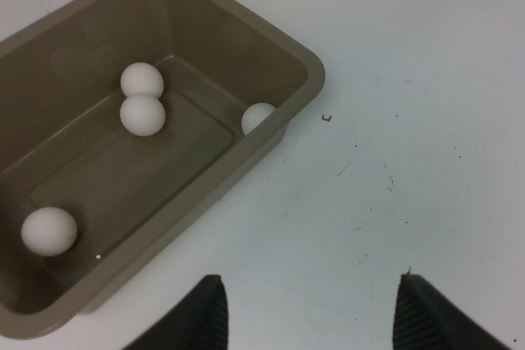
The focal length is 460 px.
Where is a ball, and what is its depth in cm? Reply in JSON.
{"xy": [49, 231], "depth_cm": 37.3}
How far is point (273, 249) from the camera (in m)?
0.414
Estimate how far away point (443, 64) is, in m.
0.538
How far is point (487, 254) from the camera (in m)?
0.421
